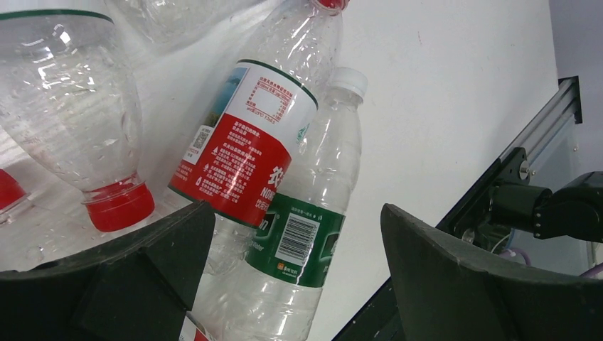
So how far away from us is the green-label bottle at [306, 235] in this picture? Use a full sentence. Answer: Seen from the camera, the green-label bottle at [306, 235] lies at a depth of 8.3 inches.
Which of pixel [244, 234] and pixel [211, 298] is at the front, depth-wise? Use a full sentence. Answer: Of pixel [244, 234] and pixel [211, 298], the one in front from the camera's view is pixel [244, 234].
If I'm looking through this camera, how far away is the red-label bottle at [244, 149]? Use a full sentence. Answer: Seen from the camera, the red-label bottle at [244, 149] lies at a depth of 7.0 inches.
